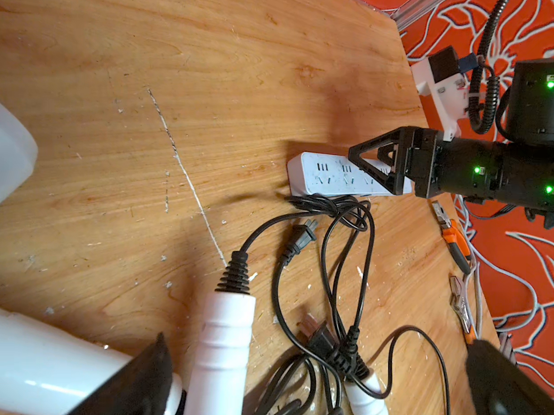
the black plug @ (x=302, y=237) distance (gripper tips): 0.204 metres
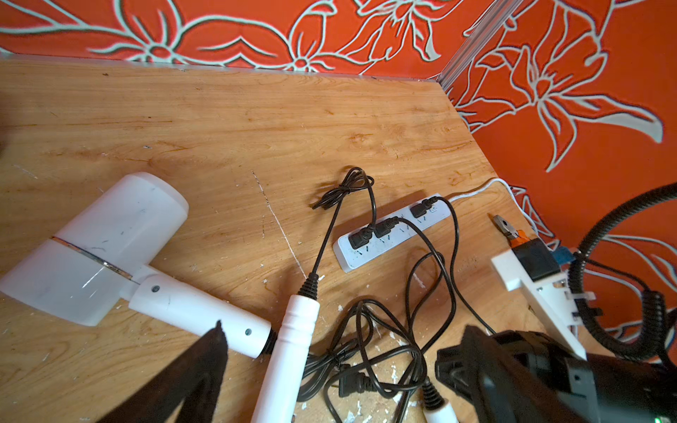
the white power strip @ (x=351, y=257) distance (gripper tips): 0.222 metres
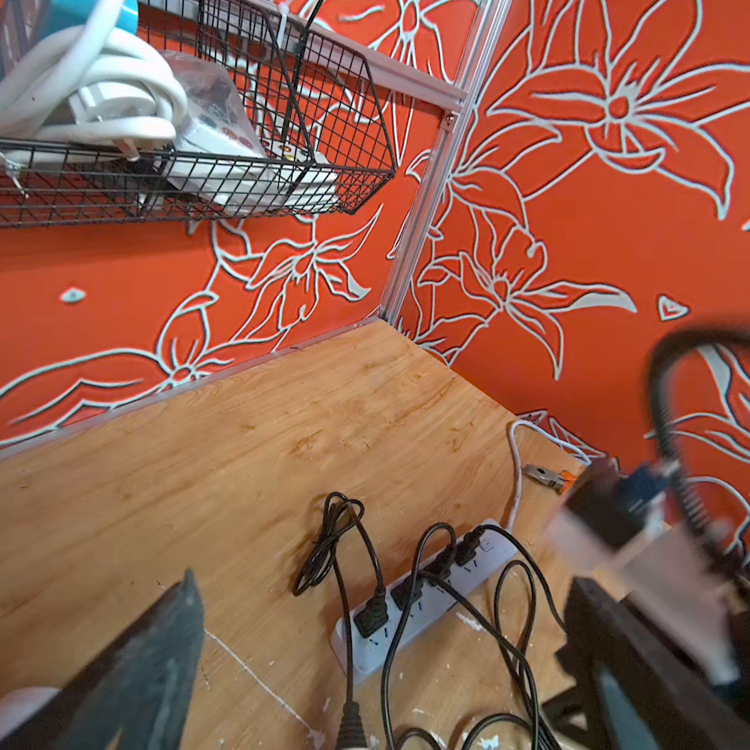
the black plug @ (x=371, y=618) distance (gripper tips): 0.312 metres
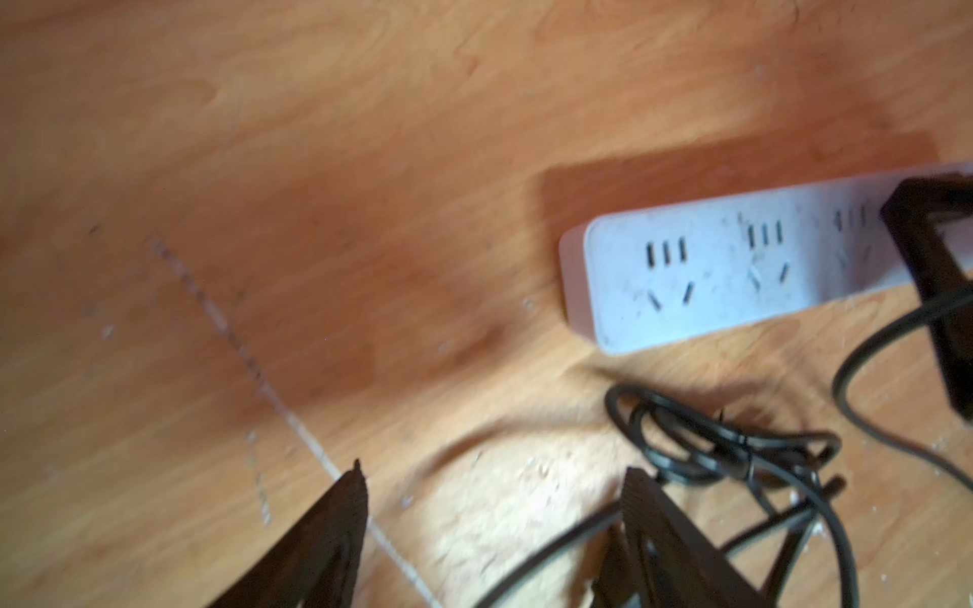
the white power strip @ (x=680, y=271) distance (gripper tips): 0.090 metres
